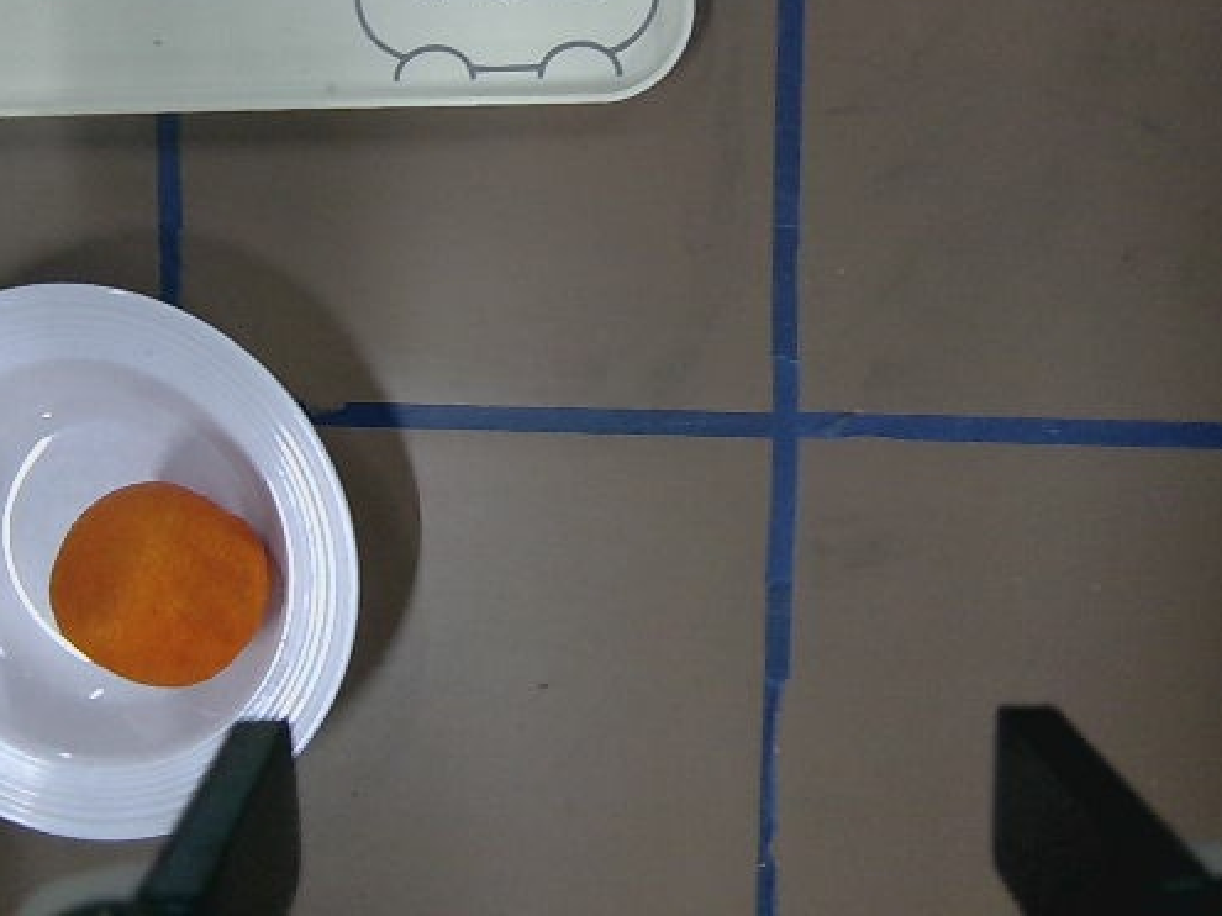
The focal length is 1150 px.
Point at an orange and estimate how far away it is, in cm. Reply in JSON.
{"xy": [161, 571], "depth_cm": 43.8}
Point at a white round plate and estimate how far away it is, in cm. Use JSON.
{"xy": [35, 398], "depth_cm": 45.7}
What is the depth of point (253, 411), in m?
0.436
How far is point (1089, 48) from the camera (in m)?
0.417
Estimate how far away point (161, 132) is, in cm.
45.8
